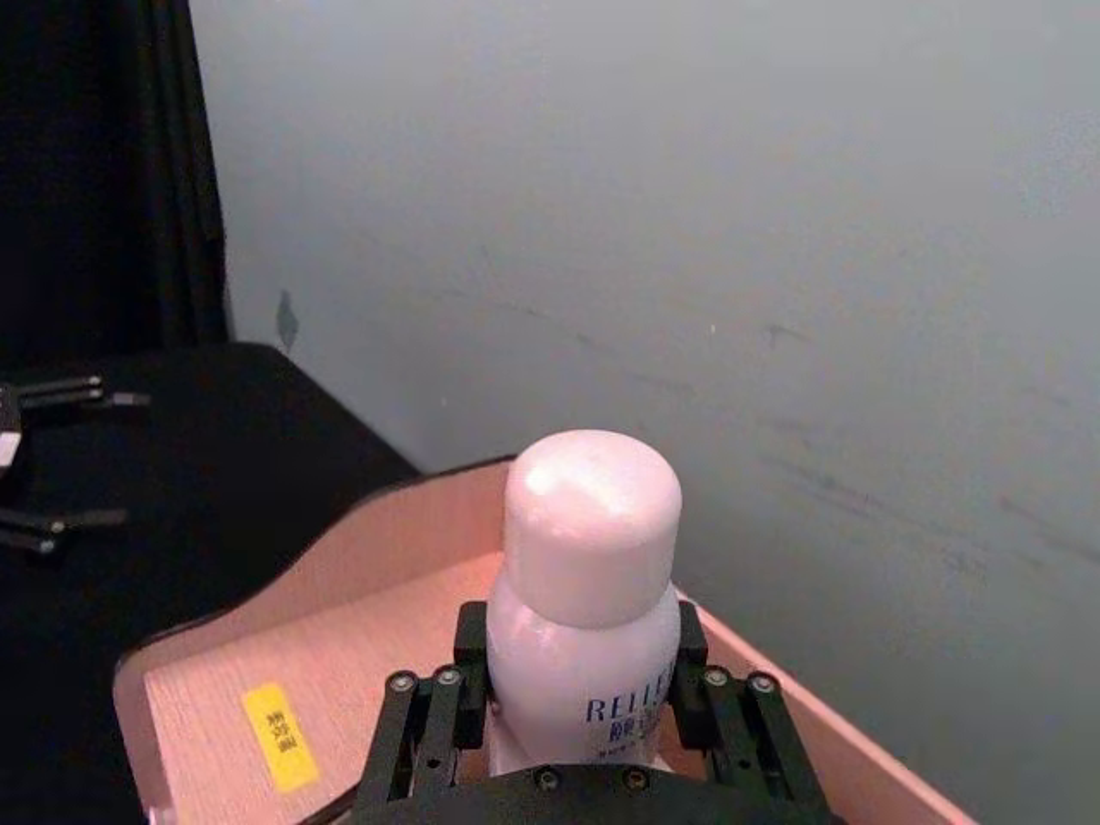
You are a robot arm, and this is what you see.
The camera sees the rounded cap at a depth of 120 millimetres.
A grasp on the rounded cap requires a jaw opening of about 31 millimetres.
